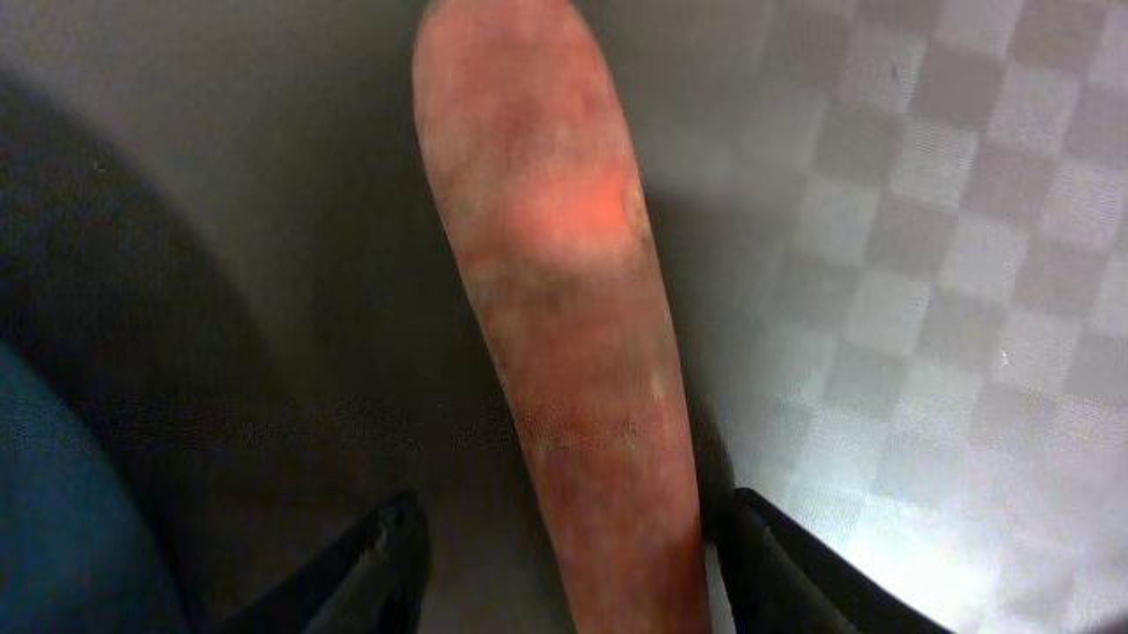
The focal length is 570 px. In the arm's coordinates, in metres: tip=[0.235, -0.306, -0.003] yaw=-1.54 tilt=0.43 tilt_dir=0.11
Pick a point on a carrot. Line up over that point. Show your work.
Carrot: at (519, 111)
Going straight down, the gripper lands at: (562, 520)
Gap right in the image ≈ -0.006 m
Gap up in the image ≈ 0.061 m
Image right, in the arm's axes = (cos(yaw), sin(yaw)) = (cos(-1.54), sin(-1.54)) = (0.031, -1.000)
Image up, in the arm's axes = (-sin(yaw), cos(yaw)) = (1.000, 0.031)
Move = gap right × image right + gap up × image up = -0.006 × (0.031, -1.000) + 0.061 × (1.000, 0.031) = (0.061, 0.008) m
New position = tip + move = (0.235, -0.306) + (0.061, 0.008) = (0.296, -0.298) m
Length of the move = √(0.061² + 0.008²) = 0.062 m
Lined up before the move (within 0.02 m)? 0.062 ≥ 0.02, so no
